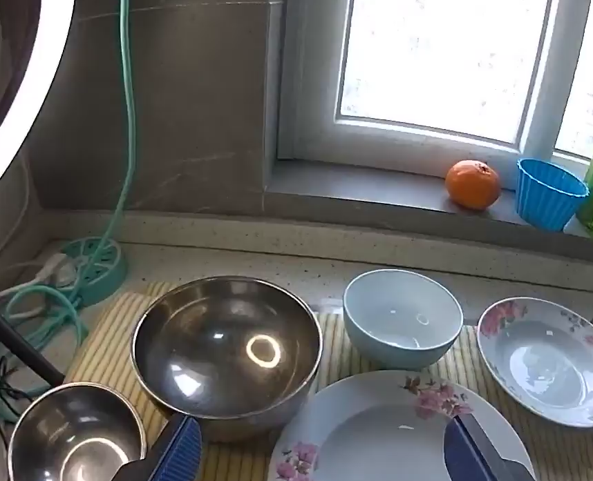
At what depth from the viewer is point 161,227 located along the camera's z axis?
567 millimetres

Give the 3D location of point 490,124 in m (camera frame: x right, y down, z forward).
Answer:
(0.296, -0.191, 0.600)

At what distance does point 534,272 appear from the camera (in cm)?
54.0

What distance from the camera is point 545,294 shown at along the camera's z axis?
0.532m

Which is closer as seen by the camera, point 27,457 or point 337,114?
point 27,457

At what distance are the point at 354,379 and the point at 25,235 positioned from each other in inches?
19.89

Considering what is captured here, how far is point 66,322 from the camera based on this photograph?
0.440 m

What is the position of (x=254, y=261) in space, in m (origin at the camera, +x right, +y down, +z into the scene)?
(-0.055, 0.028, 0.558)

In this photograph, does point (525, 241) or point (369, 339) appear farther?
point (525, 241)

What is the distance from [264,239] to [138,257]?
176 millimetres

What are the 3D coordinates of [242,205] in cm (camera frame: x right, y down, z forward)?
(-7.1, -4.6, 55.4)

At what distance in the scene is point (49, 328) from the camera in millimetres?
419

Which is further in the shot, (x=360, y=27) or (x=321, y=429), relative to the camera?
(x=360, y=27)

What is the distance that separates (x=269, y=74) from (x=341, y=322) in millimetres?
298

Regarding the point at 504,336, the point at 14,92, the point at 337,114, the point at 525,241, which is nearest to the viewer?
the point at 14,92

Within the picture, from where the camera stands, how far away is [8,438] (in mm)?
307

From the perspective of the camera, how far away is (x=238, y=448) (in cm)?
29.5

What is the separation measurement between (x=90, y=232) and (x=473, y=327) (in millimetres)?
531

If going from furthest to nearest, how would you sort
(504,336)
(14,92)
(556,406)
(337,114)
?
(337,114), (504,336), (556,406), (14,92)

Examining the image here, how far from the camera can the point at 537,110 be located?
1.798ft

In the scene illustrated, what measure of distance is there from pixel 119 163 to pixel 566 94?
0.647 meters

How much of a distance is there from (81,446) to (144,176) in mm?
366

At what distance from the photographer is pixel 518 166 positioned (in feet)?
1.722
